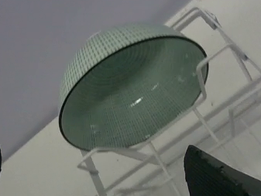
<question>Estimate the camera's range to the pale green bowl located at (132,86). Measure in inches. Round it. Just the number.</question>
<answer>10</answer>
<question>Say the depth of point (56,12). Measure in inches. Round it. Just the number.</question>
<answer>19</answer>
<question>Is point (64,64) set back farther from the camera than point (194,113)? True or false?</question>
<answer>True</answer>
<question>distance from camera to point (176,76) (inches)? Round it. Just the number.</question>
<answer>9</answer>
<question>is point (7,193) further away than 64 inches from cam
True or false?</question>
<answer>False</answer>
